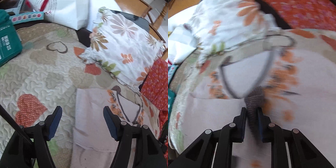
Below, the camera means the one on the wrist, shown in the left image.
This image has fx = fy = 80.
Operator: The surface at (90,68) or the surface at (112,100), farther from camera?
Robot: The surface at (90,68)
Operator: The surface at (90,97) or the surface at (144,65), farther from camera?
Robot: The surface at (144,65)
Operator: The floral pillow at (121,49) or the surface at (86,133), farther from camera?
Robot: The floral pillow at (121,49)
